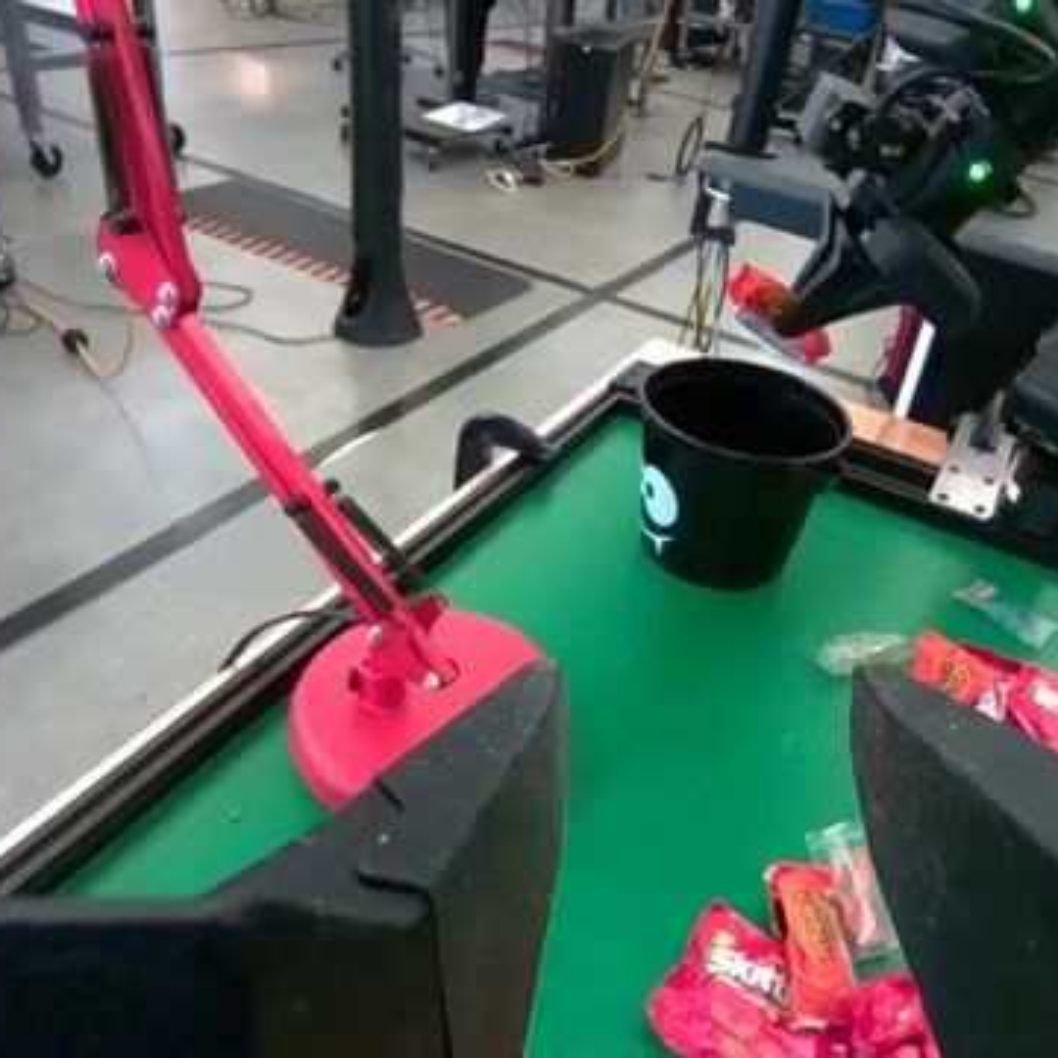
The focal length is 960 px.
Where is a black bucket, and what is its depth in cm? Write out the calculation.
Pixel: (745, 427)
Edge pixels: (746, 362), (746, 586)
Size in pixels = 586 − 362 = 224 px
Physical size ≈ 16.9 cm
Depth = focal length × physical size ÷ size in pixels = 960 × 16.9 ÷ 224 = 72.4 cm
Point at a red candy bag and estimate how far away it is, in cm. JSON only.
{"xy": [824, 983], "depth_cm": 41.4}
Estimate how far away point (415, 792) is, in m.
0.073
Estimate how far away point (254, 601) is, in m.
1.820
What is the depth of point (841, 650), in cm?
61.8
